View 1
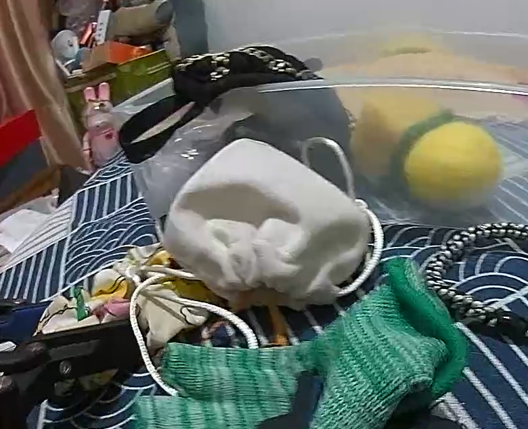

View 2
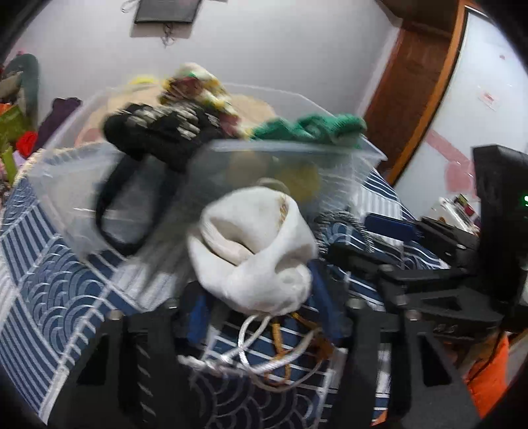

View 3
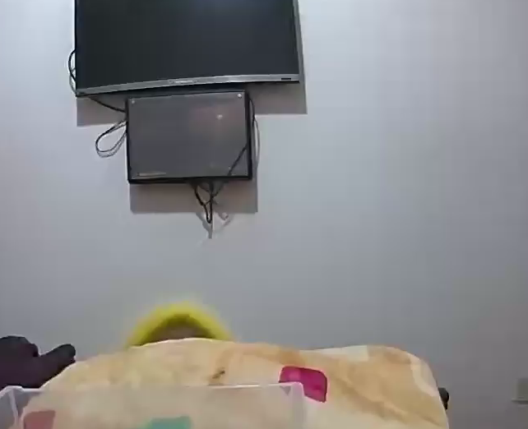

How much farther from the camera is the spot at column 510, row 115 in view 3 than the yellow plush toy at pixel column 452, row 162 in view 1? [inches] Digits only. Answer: 58.2
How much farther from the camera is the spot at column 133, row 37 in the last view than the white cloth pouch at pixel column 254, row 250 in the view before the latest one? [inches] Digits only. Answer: 58.6
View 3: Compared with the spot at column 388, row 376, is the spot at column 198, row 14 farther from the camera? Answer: Yes
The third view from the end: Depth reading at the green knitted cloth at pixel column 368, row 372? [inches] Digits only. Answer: 3.5
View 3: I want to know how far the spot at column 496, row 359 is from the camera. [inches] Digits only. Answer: 64.9
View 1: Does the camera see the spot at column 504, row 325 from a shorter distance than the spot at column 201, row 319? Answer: Yes
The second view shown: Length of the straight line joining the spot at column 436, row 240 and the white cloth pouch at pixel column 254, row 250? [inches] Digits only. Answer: 6.2
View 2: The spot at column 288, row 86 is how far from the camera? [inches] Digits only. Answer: 57.1
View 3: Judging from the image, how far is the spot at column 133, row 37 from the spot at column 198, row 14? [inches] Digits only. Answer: 8.9
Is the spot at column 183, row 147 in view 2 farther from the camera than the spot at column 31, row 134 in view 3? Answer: No
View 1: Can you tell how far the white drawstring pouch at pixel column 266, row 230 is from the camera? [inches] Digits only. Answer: 5.9
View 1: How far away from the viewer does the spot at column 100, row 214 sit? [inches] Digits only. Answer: 12.2
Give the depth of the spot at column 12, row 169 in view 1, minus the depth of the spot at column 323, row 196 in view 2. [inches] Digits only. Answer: 33.1
